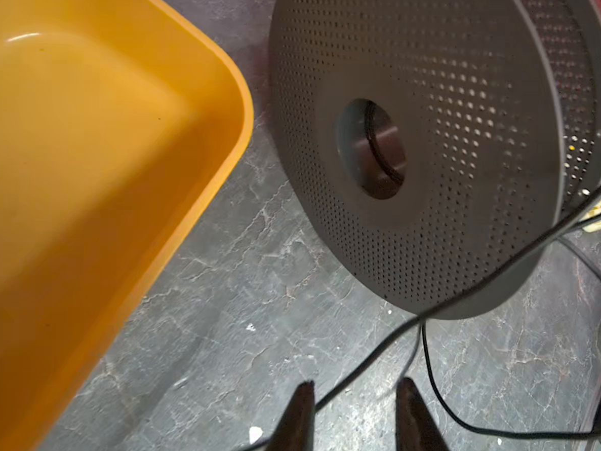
Which one is closer up, the surface at x=35, y=54 or the surface at x=378, y=80? Answer in JSON. Answer: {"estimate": "surface at x=378, y=80"}
Is the surface at x=552, y=144 nearer than 50 mm to the camera or not? Answer in JSON. Answer: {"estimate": false}
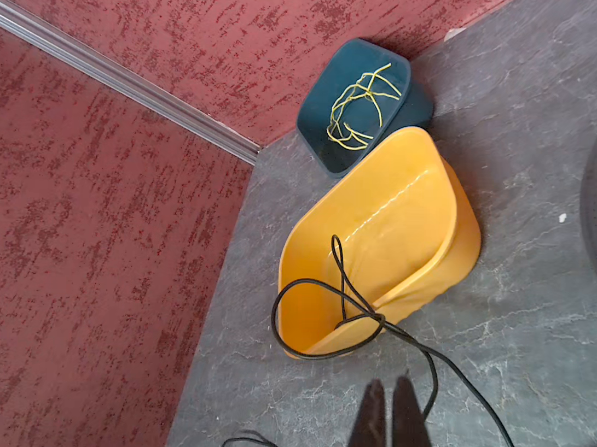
Which one is closer up, the surface at x=133, y=81 or the surface at x=547, y=17? Answer in JSON. Answer: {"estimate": "surface at x=547, y=17"}
Is the surface at x=118, y=20 nearer than 2000 mm to the camera or not? Answer in JSON. Answer: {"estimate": true}
